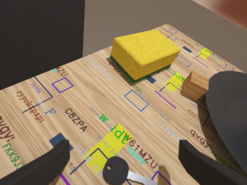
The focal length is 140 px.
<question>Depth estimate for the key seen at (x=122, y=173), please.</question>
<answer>Approximately 13.8 centimetres.</answer>
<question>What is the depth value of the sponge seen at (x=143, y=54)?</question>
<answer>Approximately 20.5 centimetres.</answer>
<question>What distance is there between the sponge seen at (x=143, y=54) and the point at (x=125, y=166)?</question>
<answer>Approximately 14.5 centimetres.</answer>
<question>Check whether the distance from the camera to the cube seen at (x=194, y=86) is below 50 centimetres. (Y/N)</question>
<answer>Y.</answer>
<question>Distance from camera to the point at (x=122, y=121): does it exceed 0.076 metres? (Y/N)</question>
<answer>Y.</answer>
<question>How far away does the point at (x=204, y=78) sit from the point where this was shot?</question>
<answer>Approximately 22.6 centimetres.</answer>
